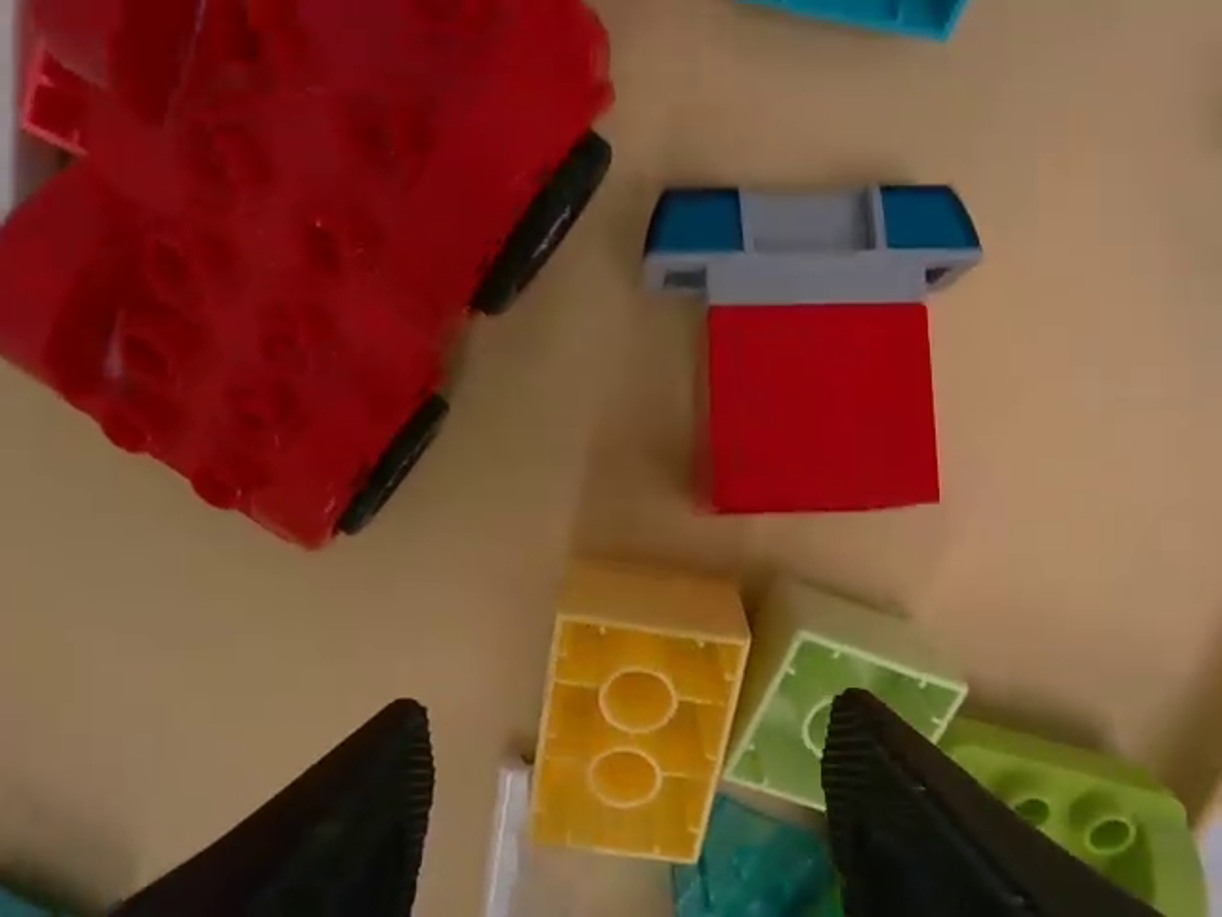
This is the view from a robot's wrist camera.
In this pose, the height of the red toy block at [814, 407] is 29 mm.
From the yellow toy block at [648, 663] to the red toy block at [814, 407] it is 52 mm.
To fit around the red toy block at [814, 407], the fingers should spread 33 mm.
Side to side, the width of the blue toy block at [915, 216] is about 13 mm.
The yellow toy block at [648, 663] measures 32 mm across.
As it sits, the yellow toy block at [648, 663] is 23 mm tall.
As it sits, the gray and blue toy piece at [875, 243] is 17 mm tall.
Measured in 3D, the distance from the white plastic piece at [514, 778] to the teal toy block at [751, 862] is 53 mm.
